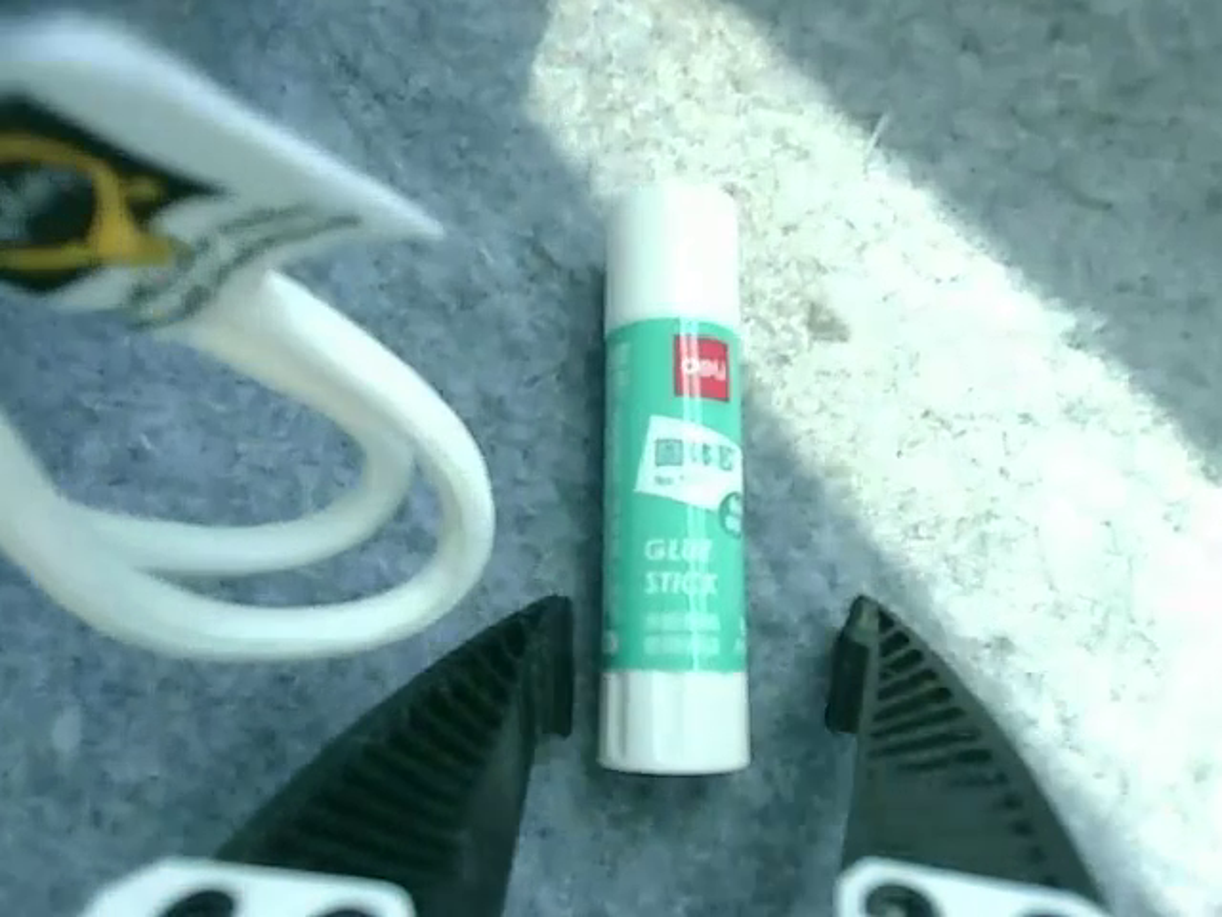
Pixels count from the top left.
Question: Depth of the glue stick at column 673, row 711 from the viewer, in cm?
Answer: 10.8 centimetres, roughly.

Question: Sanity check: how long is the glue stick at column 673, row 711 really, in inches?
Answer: Somewhere around 3.2 inches.

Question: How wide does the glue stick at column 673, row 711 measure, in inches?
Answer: I'd put it at 0.7 inches.

